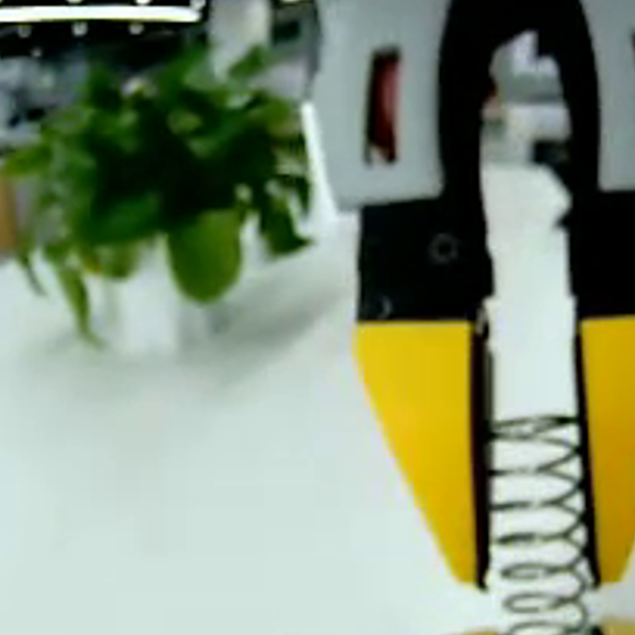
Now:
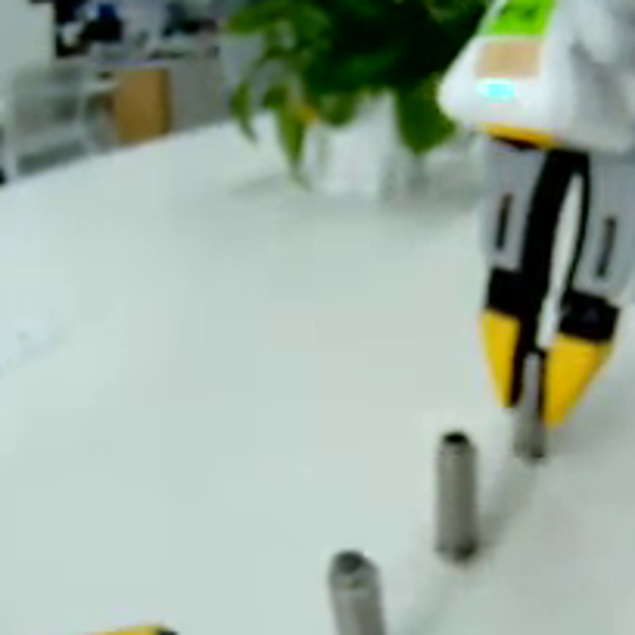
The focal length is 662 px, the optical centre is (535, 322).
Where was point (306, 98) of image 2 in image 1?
[82, 250]
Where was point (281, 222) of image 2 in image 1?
[87, 392]
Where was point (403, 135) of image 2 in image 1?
[182, 284]
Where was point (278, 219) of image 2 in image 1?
[84, 388]
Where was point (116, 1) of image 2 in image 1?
out of view
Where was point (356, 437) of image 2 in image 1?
out of view
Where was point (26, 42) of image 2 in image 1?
out of view
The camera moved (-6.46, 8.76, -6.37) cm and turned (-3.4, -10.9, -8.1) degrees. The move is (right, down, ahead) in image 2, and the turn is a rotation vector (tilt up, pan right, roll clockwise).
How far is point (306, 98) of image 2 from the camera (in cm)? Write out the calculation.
In image 1: (82, 250)
Lens distortion: too large to triangulate
Estimated depth ≈ 65.7 cm
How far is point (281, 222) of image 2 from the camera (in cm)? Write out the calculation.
In image 1: (87, 392)
Lens distortion: too large to triangulate
Estimated depth ≈ 63.2 cm
